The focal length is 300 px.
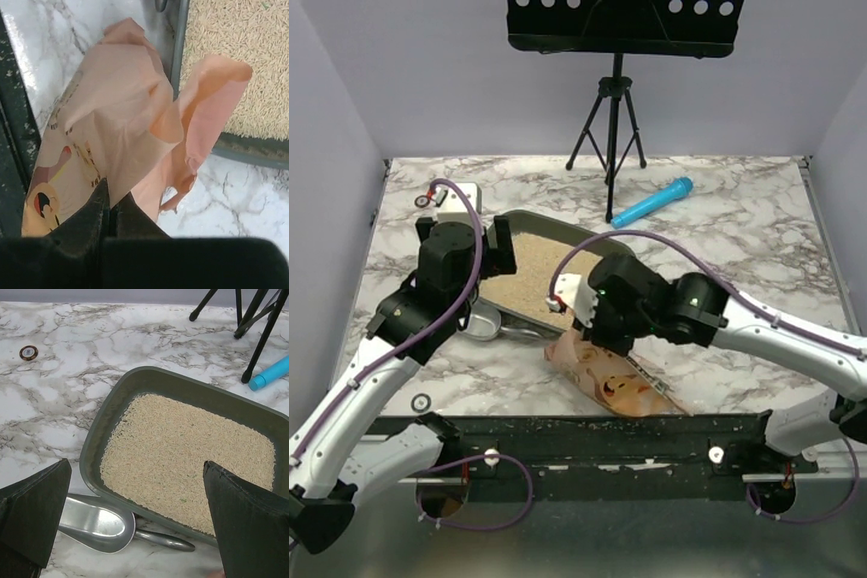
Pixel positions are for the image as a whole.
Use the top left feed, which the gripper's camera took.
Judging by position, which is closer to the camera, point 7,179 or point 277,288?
point 277,288

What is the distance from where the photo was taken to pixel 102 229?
0.278 feet

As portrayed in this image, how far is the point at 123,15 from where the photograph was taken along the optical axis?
0.32 metres

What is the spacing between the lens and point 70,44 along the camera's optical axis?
0.32 m

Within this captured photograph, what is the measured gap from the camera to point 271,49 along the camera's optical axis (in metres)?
0.34

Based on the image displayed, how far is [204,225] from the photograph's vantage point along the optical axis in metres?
0.38

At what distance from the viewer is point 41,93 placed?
1.054 ft

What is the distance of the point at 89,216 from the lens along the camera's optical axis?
0.308 ft

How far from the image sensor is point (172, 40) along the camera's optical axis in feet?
1.08

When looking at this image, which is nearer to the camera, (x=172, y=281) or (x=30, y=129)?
(x=172, y=281)

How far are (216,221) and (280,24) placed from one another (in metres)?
0.24

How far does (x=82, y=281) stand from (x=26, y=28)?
0.32 metres

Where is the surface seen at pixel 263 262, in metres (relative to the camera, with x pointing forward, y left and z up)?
(0.033, -0.013, -0.013)

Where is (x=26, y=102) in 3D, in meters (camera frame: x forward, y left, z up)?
(0.333, 0.133, 0.048)

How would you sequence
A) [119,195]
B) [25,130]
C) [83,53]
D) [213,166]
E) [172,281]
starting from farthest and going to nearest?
1. [213,166]
2. [25,130]
3. [83,53]
4. [119,195]
5. [172,281]

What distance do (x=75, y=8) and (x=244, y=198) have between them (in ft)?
0.96

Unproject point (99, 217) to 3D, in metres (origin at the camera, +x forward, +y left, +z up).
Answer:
(0.092, 0.014, -0.022)

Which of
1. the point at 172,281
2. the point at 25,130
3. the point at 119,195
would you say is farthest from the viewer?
the point at 25,130

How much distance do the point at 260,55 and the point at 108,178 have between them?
269 mm

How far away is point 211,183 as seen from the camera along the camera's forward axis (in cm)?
36.8

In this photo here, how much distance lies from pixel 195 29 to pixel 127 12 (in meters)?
0.07

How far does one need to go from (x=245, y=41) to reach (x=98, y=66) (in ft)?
0.63

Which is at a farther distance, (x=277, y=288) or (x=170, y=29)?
(x=170, y=29)
